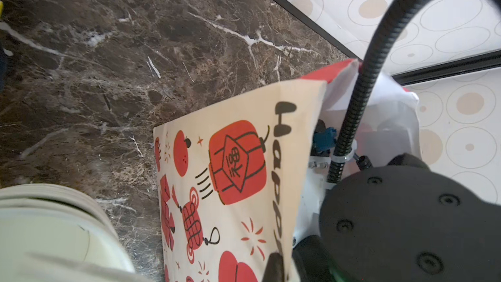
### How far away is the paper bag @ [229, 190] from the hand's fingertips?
0.054 m

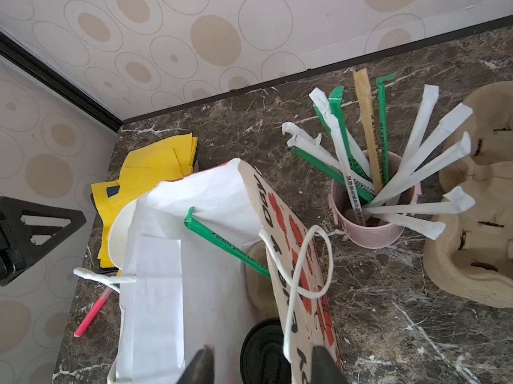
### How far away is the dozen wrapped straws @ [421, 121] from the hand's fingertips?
0.267 m

